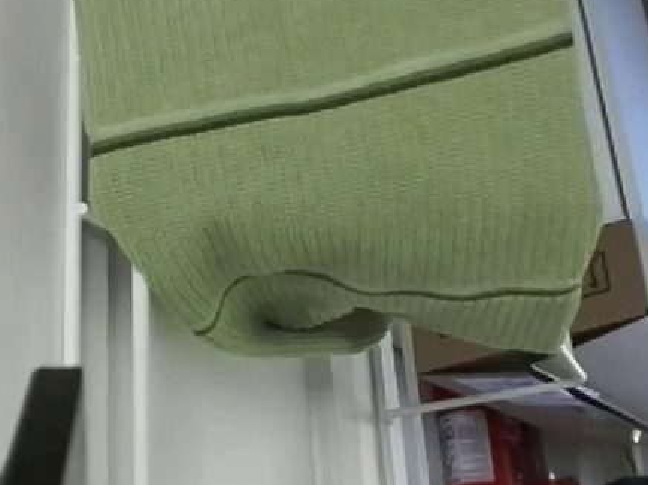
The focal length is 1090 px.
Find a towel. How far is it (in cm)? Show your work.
Position in the image: (341, 184)
Endpoints: (80, 58), (569, 13)
Size in the image = sqrt((569 - 80)^2 + (58 - 13)^2) = 491 px
True size: about 15.3 cm
Distance from the camera = focal length * true size / size in the image = 1090 * 15.3 / 491 = 34.0 cm
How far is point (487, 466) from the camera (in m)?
1.52
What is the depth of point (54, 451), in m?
0.13
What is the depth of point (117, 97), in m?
0.35
